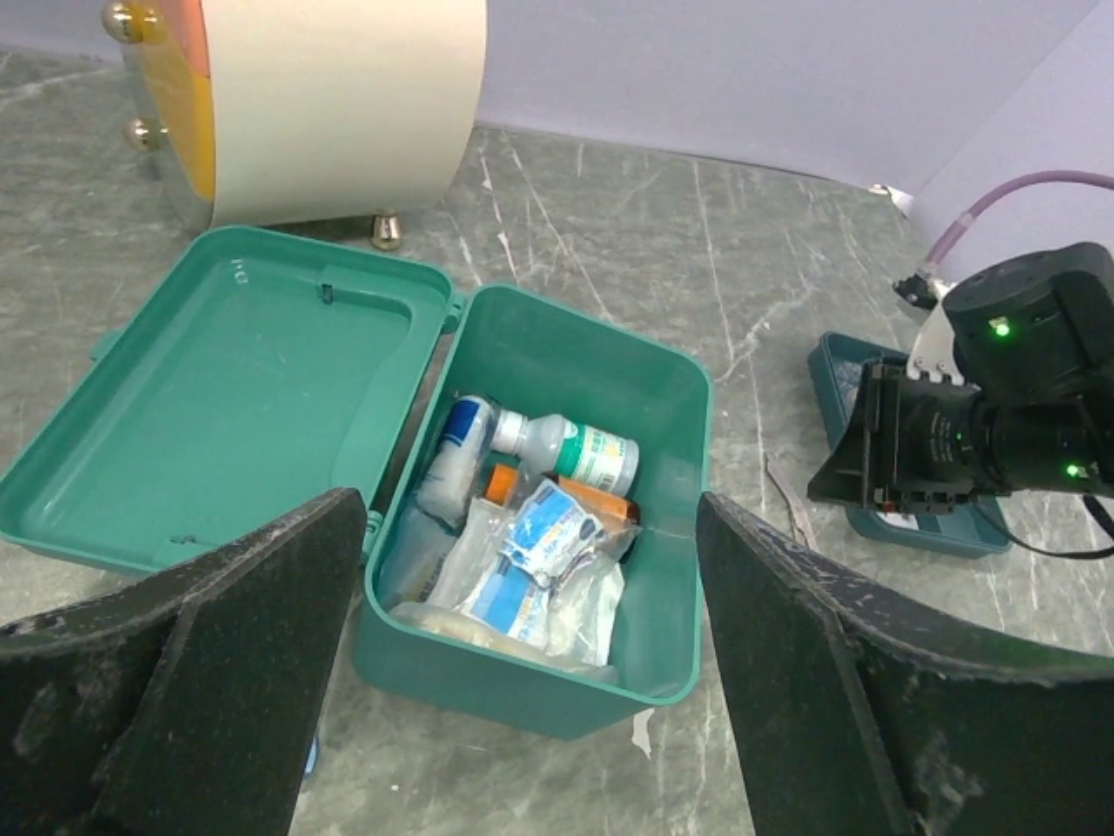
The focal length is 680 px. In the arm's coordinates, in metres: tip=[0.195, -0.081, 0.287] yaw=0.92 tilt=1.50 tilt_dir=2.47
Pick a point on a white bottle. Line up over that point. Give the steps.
White bottle: at (585, 453)
Where the gripper would land: (377, 743)
Error right in the image ≈ 0.101 m
Error up in the image ≈ 0.180 m
Image right, in the arm's axes = (cos(yaw), sin(yaw)) = (cos(0.92), sin(0.92)) = (0.606, 0.796)
Image up, in the arm's axes = (-sin(yaw), cos(yaw)) = (-0.796, 0.606)
Move = error right × image right + error up × image up = 0.101 × (0.606, 0.796) + 0.180 × (-0.796, 0.606) = (-0.082, 0.189) m
Target = tip + move = (0.195, -0.081) + (-0.082, 0.189) = (0.113, 0.108) m
Length of the move = √((-0.082)² + 0.189²) = 0.206 m
Lined up to begin with (within 0.02 m)? 0.206 ≥ 0.02, so no
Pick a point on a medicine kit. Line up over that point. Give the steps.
Medicine kit: at (256, 391)
Where the gripper would land: (377, 743)
Error right in the image ≈ -0.101 m
Error up in the image ≈ 0.151 m
Image right, in the arm's axes = (cos(yaw), sin(yaw)) = (cos(0.92), sin(0.92)) = (0.606, 0.796)
Image up, in the arm's axes = (-sin(yaw), cos(yaw)) = (-0.796, 0.606)
Move = error right × image right + error up × image up = -0.101 × (0.606, 0.796) + 0.151 × (-0.796, 0.606) = (-0.181, 0.011) m
Target = tip + move = (0.195, -0.081) + (-0.181, 0.011) = (0.014, -0.070) m
Length of the move = √((-0.181)² + 0.011²) = 0.181 m
Lined up to begin with (within 0.02 m)? 0.181 ≥ 0.02, so no
